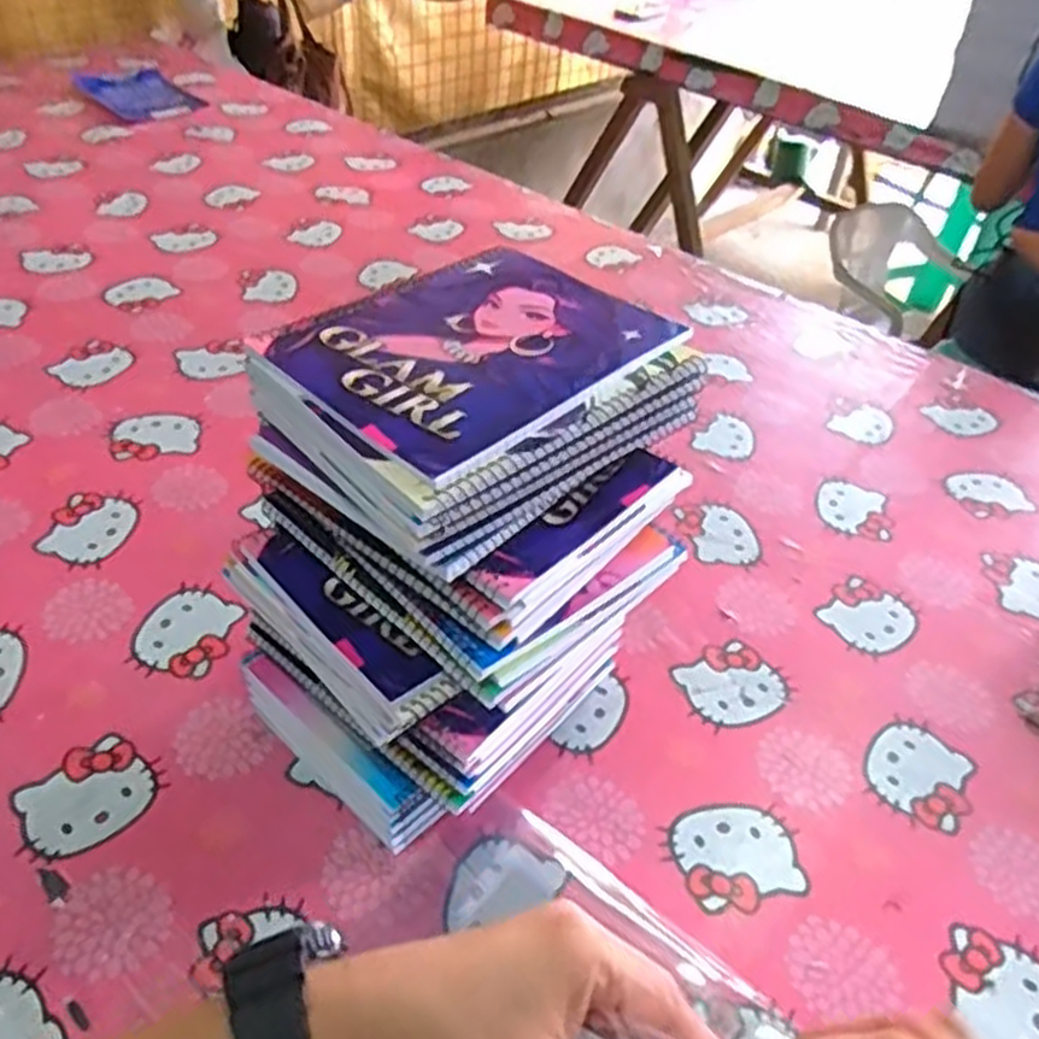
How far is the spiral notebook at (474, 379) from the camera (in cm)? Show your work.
Edge pixels: (260, 357), (688, 332)
Physical span ≈ 23.4 cm
Span in the image = √((688 - 260)² + (357 - 332)²) = 429 px
Focal length ≈ 880 px
Distance = focal length · physical span / span in the image = 880 · 23.4 / 429 = 48.0 cm
